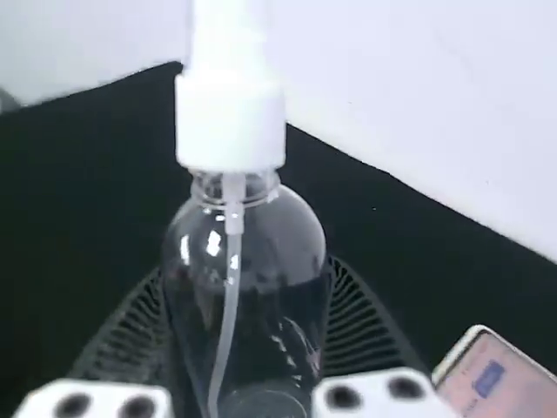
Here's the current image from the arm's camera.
Where along the depth axis is pixel <25, 198>, counting from the camera, in centimetres? Return JSON.
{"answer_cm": 28.1}

How far does the camera sit from pixel <396, 89>, in centimetres? Return JSON.
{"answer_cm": 32.8}

Along the viewing direction, how far away is pixel <466, 260>, in centimetres? Return JSON.
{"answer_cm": 26.6}

Estimate the distance between the camera and pixel <367, 204>. [centimetres] Return JSON.
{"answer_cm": 30.1}

What's the distance between pixel <367, 204> and pixel <466, 260>, in centimetres? Return JSON.
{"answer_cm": 7.8}

